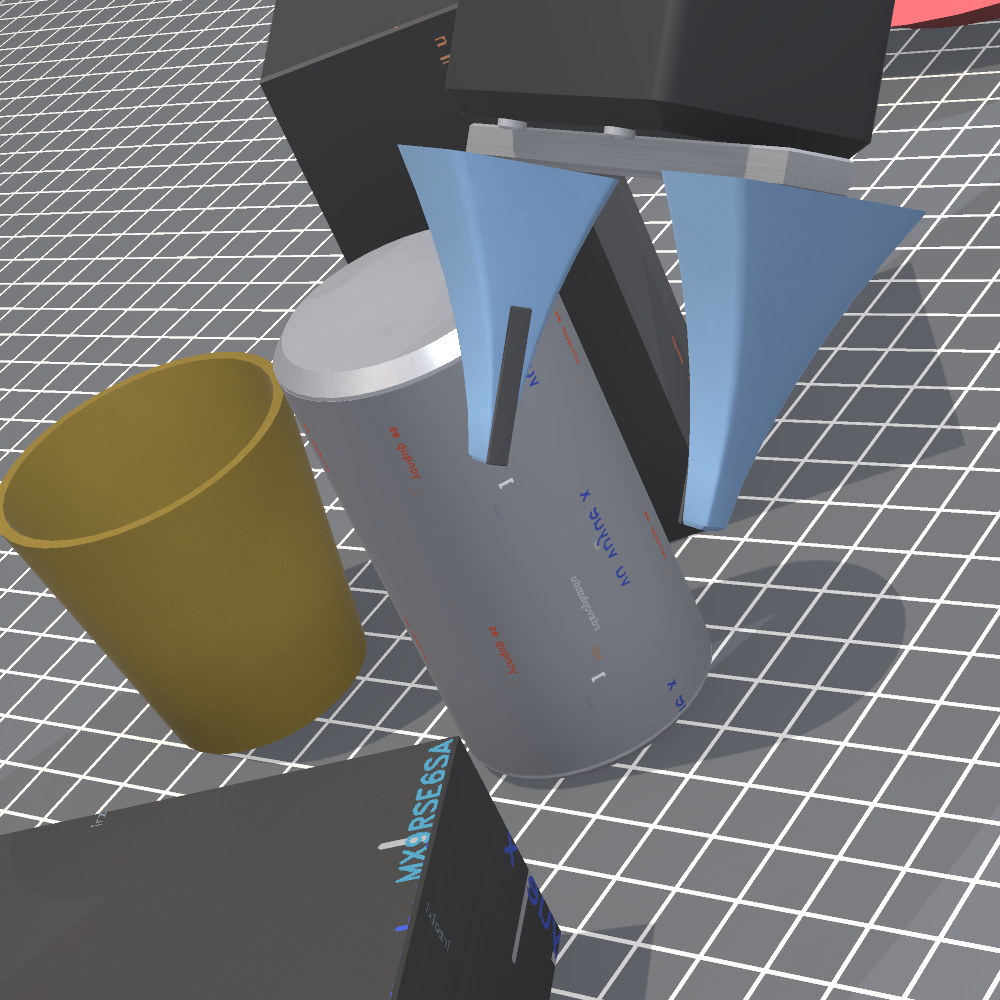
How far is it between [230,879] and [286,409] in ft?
0.53

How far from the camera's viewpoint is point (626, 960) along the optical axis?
0.55 metres

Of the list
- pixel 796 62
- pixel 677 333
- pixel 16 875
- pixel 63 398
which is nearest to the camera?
pixel 796 62

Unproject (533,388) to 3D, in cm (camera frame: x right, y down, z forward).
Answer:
(0.7, -2.5, 56.2)

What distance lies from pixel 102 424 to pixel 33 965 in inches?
7.94

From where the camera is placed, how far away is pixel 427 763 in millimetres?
534

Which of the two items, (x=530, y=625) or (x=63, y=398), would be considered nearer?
(x=530, y=625)

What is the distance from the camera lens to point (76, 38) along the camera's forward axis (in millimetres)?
1230

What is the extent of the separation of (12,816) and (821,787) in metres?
0.24

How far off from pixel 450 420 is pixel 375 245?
0.09m

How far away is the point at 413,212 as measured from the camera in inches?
24.65

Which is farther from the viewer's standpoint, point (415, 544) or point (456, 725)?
point (456, 725)

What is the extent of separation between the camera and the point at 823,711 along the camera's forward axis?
59.7 cm

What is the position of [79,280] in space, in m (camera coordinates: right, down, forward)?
(-0.162, -0.084, 0.984)

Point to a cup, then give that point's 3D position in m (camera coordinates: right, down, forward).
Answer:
(203, 568), at (-0.074, 0.017, 0.637)

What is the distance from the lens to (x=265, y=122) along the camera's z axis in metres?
1.04

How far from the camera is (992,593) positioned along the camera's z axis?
1.995 ft

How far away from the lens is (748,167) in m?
0.39
